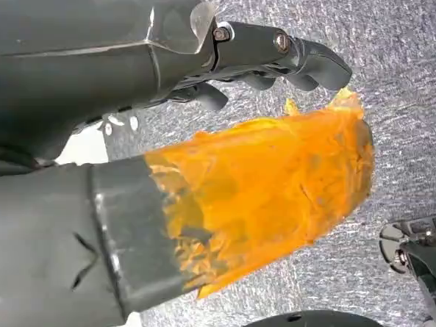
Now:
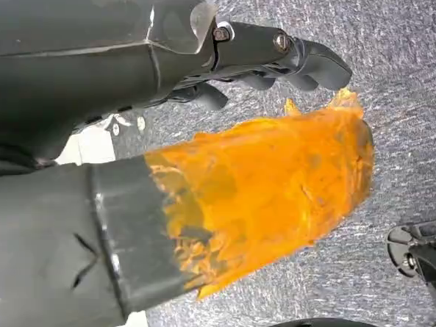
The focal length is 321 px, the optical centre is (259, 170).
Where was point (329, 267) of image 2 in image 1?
[322, 265]
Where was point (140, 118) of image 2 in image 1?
[132, 118]
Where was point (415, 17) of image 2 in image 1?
[405, 17]
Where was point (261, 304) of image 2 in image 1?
[255, 302]
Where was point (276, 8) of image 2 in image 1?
[268, 8]
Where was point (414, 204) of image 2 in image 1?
[405, 202]
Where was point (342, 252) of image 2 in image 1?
[335, 250]
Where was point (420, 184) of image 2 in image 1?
[410, 182]
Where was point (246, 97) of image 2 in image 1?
[239, 96]
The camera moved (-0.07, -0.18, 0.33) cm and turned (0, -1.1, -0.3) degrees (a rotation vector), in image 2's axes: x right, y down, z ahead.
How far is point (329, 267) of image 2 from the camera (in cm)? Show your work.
Same point in image 1: (322, 265)
Lens distortion: small
With the camera's turn undone = (322, 265) rotated by (0, 1.1, 0.3) degrees = (328, 266)
Shift in x = 328 − 329 = -1 px, too small to triangulate
Depth ≈ 60.0 cm
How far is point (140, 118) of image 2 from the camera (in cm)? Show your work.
Same point in image 1: (132, 118)
Lens distortion: small
With the camera's turn undone = (132, 118) rotated by (0, 1.1, 0.3) degrees = (139, 118)
Shift in x = 139 − 140 = -1 px, too small to triangulate
Depth ≈ 95.8 cm
